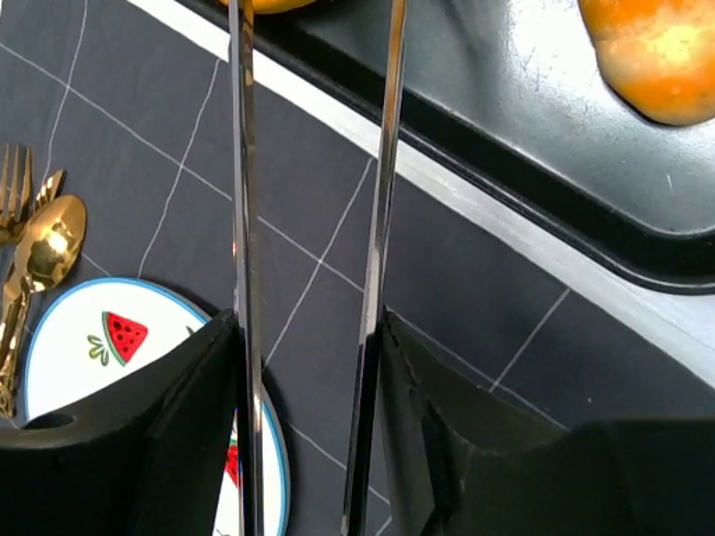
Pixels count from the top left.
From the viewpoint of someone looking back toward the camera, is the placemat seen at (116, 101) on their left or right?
right
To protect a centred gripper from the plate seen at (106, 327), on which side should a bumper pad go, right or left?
left
